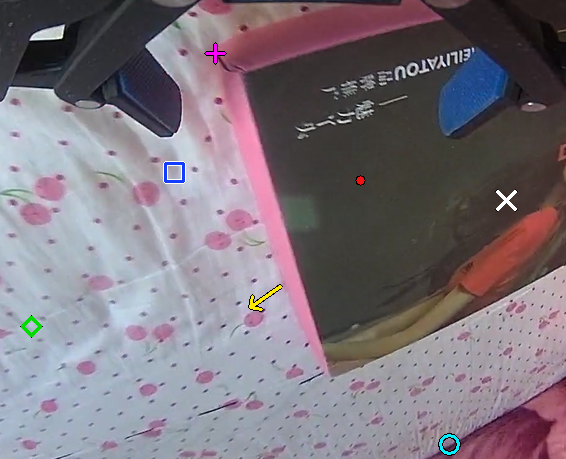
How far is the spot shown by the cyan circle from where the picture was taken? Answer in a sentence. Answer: The photo places the spot shown by the cyan circle at a depth of 52.4 centimeters.
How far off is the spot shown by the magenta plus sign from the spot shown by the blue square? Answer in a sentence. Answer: Measured point to point, the spot shown by the blue square and the spot shown by the magenta plus sign are 5.5 centimeters apart.
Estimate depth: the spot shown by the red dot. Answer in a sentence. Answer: Measured from the camera, the spot shown by the red dot is 18.8 centimeters away.
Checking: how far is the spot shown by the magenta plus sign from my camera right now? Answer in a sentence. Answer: The range from the camera to the spot shown by the magenta plus sign is 16.8 centimeters.
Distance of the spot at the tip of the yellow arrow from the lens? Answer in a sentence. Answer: From the viewpoint of this photo, the spot at the tip of the yellow arrow is 26.4 centimeters away.
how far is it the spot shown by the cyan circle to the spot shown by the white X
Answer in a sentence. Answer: Measured in 3D, the distance from the spot shown by the cyan circle to the spot shown by the white X is 42.9 centimeters.
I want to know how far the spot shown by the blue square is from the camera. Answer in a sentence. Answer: The spot shown by the blue square appears at a camera distance of 19.6 centimeters.
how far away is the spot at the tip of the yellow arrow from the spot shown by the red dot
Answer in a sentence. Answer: The spot shown by the red dot and the spot at the tip of the yellow arrow are 11.2 centimeters apart.
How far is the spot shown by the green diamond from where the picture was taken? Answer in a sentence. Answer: The distance from the camera to the spot shown by the green diamond is 22.0 centimeters.
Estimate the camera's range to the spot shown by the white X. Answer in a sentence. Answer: Seen from the camera, the spot shown by the white X lies at a depth of 22.7 centimeters.
